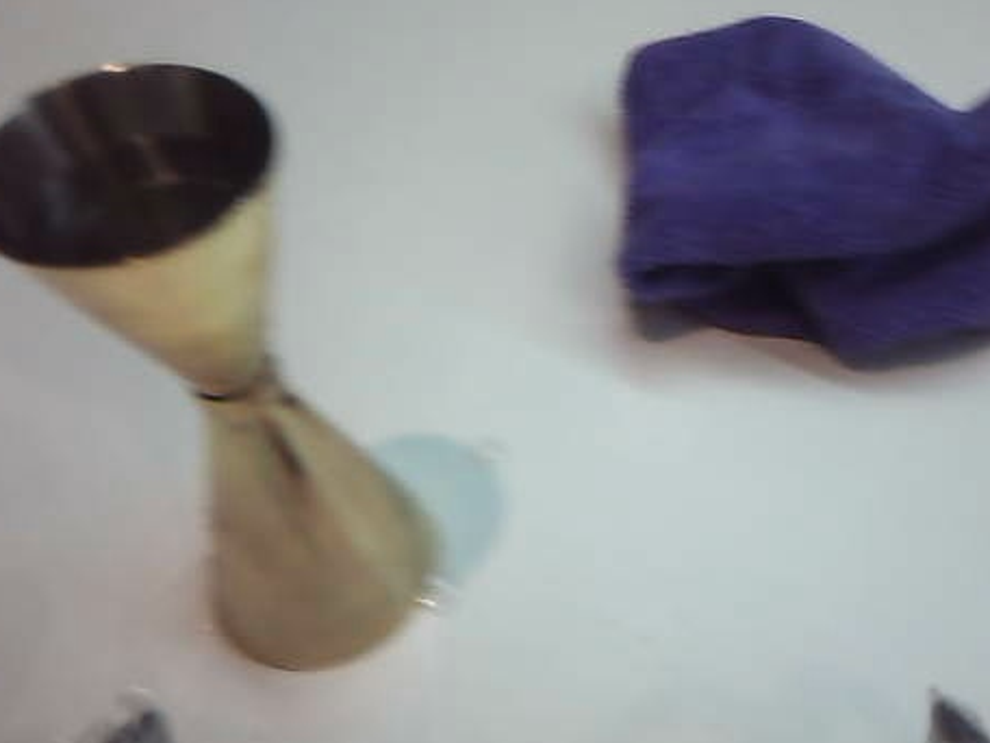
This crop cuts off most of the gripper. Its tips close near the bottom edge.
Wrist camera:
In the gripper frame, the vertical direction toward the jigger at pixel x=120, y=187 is up.
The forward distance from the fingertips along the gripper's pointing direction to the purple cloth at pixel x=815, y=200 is 181 mm.
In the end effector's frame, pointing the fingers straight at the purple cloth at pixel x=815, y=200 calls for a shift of 51 mm to the right and 24 mm down.
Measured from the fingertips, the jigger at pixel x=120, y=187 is 108 mm away.
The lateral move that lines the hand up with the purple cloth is 51 mm to the right.
